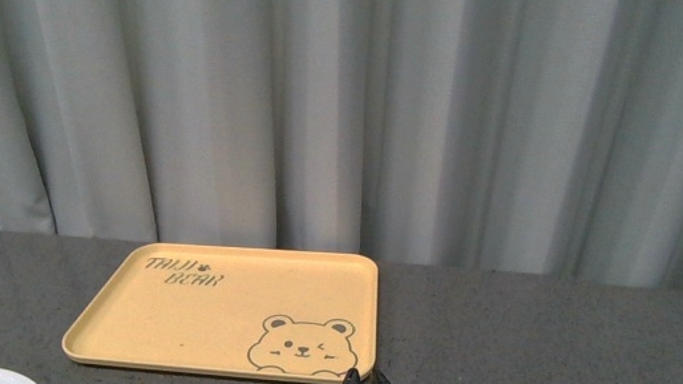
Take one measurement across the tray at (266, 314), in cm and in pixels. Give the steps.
True span ≈ 31.0 cm
Edge pixels: (90, 303), (375, 321)
Span in the image = √((375 - 90)² + (321 - 303)²) = 286 px
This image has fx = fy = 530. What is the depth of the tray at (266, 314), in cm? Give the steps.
Depth = focal length × true span / span in the image = 530 × 31.0 / 286 = 57.4 cm
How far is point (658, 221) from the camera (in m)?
0.603
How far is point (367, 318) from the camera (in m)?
0.565
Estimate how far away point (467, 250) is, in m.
0.699
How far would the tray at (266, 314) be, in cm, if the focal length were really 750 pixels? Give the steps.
Depth = focal length × true span / span in the image = 750 × 31.0 / 286 = 81.3 cm
